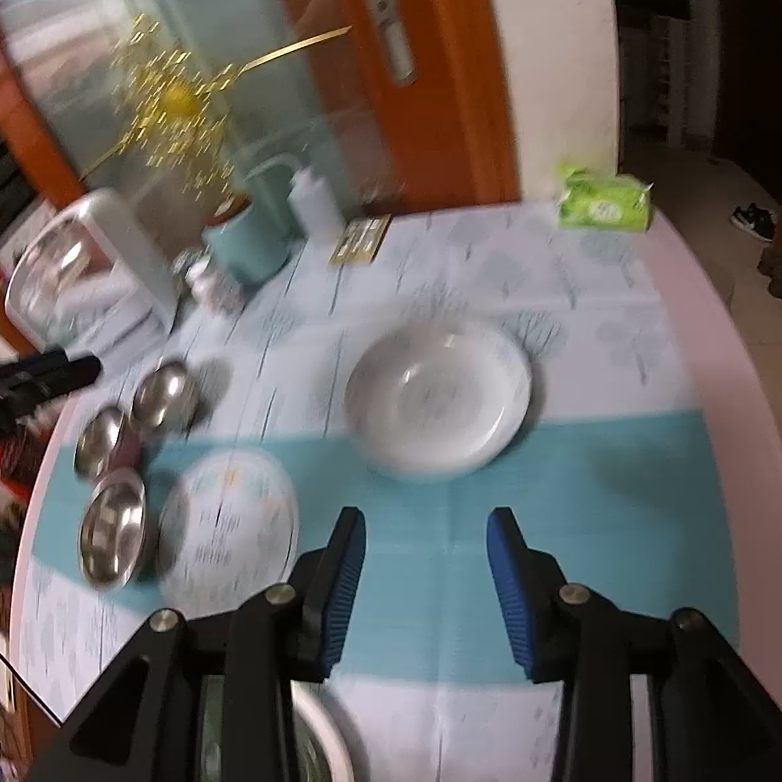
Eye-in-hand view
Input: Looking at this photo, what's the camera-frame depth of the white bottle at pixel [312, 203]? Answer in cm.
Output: Around 52.5 centimeters.
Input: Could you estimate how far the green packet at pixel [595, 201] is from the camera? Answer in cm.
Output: Around 45.7 centimeters.
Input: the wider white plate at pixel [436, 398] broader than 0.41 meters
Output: No.
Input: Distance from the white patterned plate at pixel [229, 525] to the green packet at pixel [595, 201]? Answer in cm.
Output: Around 60.4 centimeters.
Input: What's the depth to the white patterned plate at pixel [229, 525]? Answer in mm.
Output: Around 368 millimeters.
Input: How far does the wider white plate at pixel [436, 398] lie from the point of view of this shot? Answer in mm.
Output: Around 389 millimeters.
